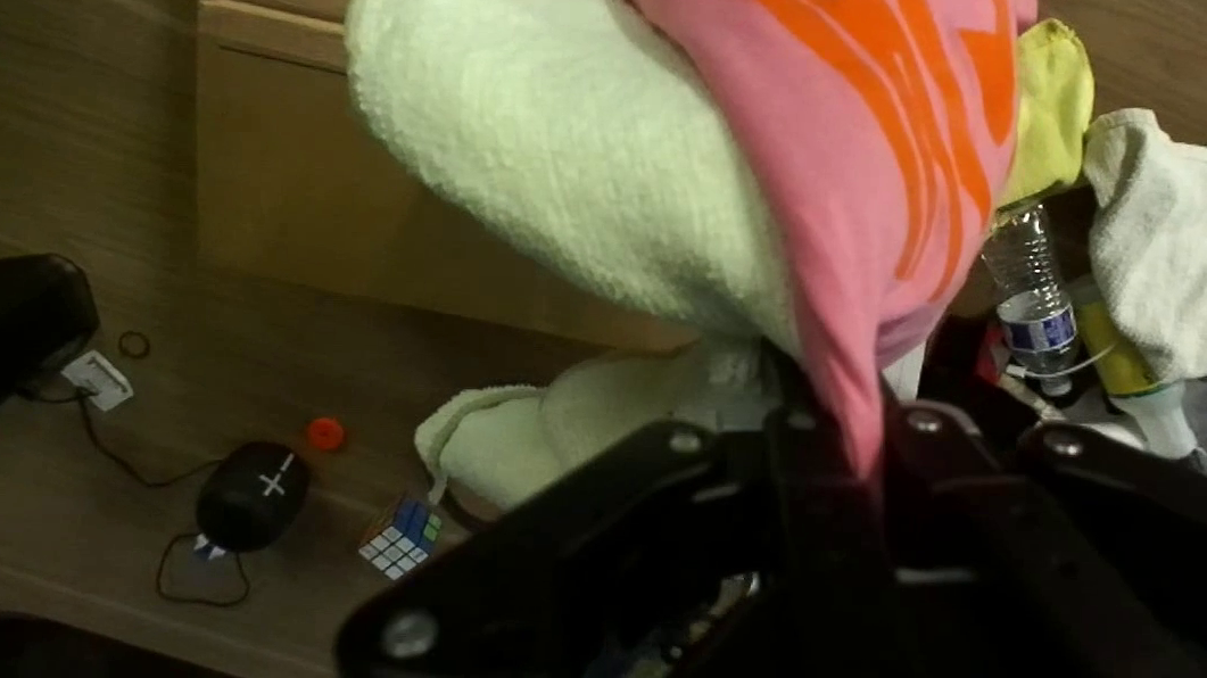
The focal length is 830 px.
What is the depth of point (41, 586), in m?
1.00
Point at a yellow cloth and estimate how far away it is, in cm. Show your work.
Location: (1052, 65)
Endpoints: (1042, 193), (1060, 21)
Apparent size = √((1060 - 1042)² + (193 - 21)²) = 173 px
Physical size ≈ 15.2 cm
Depth = focal length · physical size / apparent size = 830 · 15.2 / 173 = 72.9 cm
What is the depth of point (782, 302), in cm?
13.5
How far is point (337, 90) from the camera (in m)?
0.50
